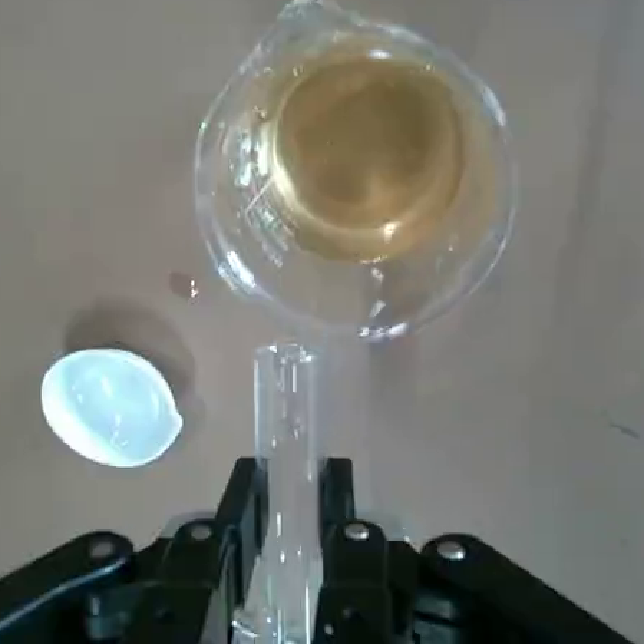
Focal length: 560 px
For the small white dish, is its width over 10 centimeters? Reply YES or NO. NO
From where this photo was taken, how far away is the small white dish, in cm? 26.7 centimeters
